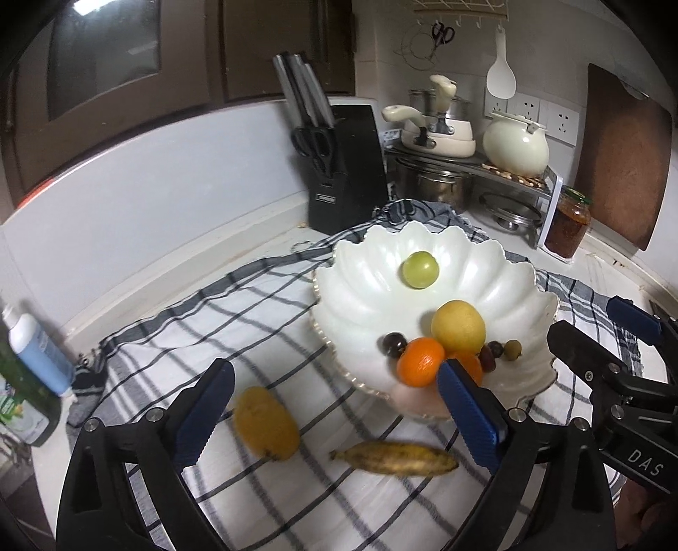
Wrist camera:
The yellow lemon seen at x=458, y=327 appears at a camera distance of 22.8 centimeters.
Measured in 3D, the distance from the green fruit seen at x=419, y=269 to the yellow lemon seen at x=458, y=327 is 10.9 centimeters.
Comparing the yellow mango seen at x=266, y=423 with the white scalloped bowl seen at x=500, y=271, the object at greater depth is the white scalloped bowl.
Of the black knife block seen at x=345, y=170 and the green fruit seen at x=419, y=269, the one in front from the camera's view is the green fruit.
